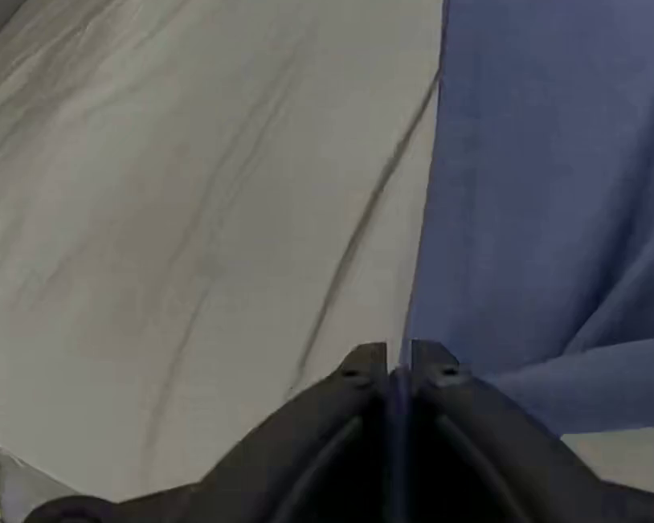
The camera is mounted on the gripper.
the spot at pixel (602,57) depth: 20.3 centimeters.
dist the spot at pixel (602,57) to the spot at pixel (396,480): 23.6 centimeters.
the spot at pixel (396,480) z-depth: 9.9 centimeters.
deeper of the spot at pixel (4,103) and the spot at pixel (448,67): The spot at pixel (4,103).
camera range to the spot at pixel (578,345): 15.5 centimeters.
camera-to-spot at pixel (403,101) distance: 22.5 centimeters.
the spot at pixel (121,77) camera range: 29.5 centimeters.
